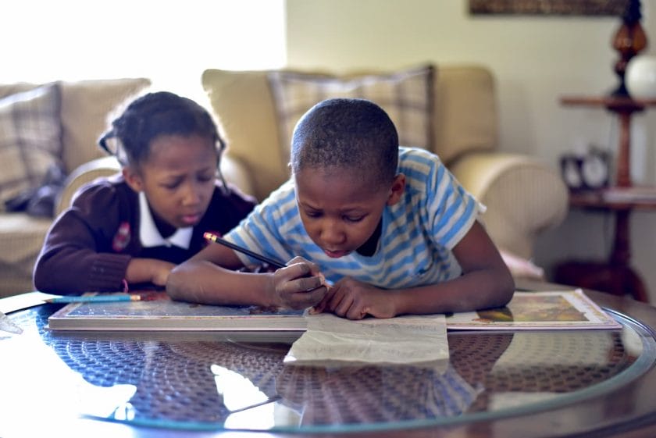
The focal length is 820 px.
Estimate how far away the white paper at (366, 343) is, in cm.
93.7
